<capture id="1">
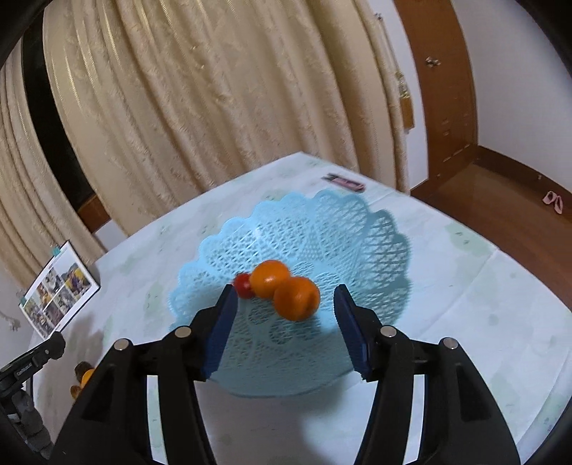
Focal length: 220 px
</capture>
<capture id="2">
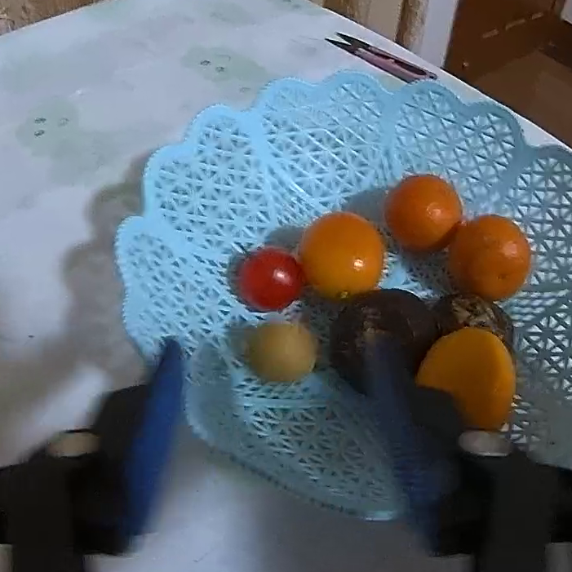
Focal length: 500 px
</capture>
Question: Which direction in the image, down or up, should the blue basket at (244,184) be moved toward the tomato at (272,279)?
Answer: down

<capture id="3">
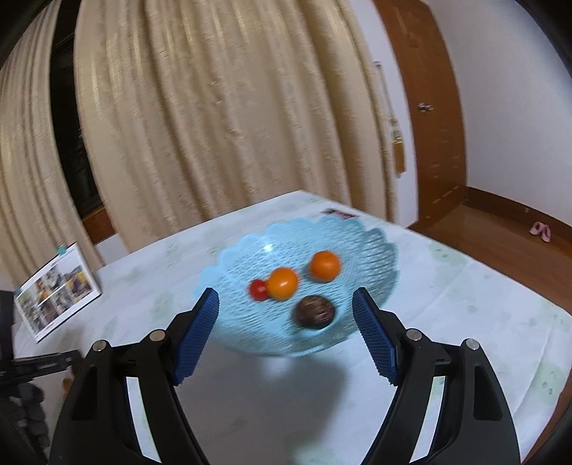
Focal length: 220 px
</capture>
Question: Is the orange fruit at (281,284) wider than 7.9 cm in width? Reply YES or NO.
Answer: NO

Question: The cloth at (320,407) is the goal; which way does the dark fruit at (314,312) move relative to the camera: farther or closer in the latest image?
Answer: closer

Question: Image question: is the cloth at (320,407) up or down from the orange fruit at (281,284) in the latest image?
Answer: down

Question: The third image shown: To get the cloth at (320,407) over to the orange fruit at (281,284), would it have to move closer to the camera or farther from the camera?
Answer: farther

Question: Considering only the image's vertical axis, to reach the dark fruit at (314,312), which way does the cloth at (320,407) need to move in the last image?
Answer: up

